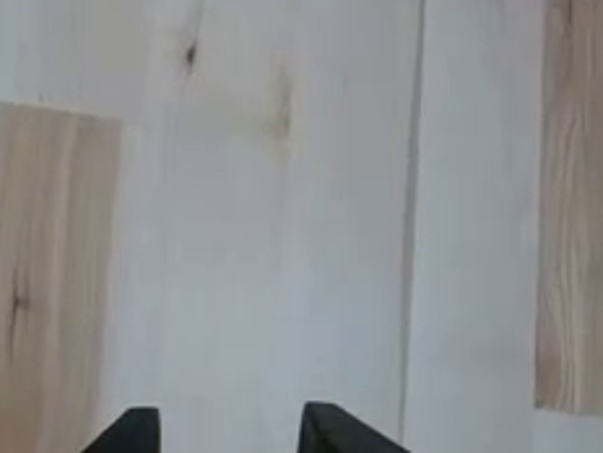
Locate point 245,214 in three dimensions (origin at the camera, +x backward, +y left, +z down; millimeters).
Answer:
(-261, 18, -3)

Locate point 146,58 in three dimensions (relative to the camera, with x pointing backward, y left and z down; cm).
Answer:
(-26.2, 4.8, -5.2)

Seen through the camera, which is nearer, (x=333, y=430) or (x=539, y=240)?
(x=333, y=430)

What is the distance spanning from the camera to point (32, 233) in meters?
0.237

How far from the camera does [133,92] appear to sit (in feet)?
0.846

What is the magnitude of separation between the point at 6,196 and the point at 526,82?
0.178 meters

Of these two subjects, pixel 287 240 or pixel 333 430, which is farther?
pixel 287 240

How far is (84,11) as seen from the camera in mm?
259

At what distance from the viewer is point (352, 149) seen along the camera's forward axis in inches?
10.97

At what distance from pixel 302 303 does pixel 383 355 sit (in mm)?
30

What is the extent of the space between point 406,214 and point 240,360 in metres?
0.073

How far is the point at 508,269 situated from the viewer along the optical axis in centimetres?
28.8

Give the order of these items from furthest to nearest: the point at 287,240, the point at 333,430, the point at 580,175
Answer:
1. the point at 580,175
2. the point at 287,240
3. the point at 333,430

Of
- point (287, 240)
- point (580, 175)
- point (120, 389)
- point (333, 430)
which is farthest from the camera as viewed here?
point (580, 175)

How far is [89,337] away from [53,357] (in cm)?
1.2

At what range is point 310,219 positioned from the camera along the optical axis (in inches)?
10.55

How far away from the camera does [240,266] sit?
0.841 feet

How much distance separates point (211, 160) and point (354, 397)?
0.084m

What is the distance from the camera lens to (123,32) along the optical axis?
26.2cm

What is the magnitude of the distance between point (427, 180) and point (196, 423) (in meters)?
0.109

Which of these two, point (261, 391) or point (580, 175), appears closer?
point (261, 391)

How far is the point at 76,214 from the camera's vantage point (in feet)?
0.796

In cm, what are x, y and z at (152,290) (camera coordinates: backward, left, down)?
(-24.5, 4.4, 1.9)
